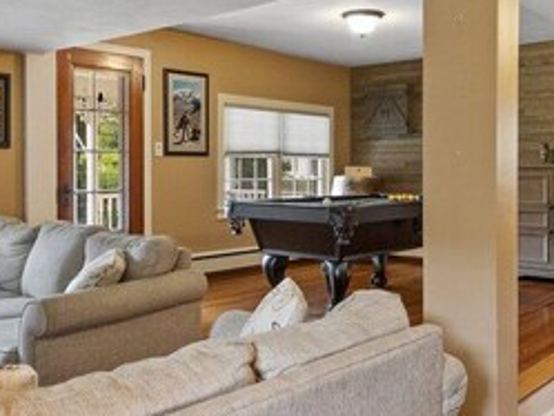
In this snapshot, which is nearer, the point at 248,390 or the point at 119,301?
the point at 248,390

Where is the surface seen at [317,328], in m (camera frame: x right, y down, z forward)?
(0.11, 0.32, 1.78)

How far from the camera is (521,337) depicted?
4.05 meters

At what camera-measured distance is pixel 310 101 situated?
717 centimetres

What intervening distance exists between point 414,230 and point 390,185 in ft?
7.96

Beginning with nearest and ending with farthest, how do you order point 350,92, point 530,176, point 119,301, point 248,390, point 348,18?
point 248,390
point 119,301
point 348,18
point 530,176
point 350,92

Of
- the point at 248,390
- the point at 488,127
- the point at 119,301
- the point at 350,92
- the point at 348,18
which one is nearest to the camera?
the point at 248,390

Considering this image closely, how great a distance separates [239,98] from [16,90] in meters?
2.19

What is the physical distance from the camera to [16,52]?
4797mm

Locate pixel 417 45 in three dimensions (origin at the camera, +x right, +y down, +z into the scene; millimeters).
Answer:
(1376, -1603, 6181)

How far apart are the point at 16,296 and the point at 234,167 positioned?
9.72 feet

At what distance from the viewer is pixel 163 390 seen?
1380 millimetres

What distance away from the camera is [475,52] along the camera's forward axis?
2.41 metres

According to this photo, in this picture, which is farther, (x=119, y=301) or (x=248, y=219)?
(x=248, y=219)

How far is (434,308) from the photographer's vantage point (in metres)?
2.64

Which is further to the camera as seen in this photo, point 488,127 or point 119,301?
point 119,301

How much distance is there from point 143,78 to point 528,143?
3.81 m

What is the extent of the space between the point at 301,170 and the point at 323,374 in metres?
5.76

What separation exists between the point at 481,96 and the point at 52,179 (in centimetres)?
367

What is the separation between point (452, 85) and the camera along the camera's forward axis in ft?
8.13

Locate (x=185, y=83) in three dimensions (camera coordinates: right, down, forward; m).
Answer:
(-0.84, -1.17, 5.92)

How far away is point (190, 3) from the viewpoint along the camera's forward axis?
3509mm

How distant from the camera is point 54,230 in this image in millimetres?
4008
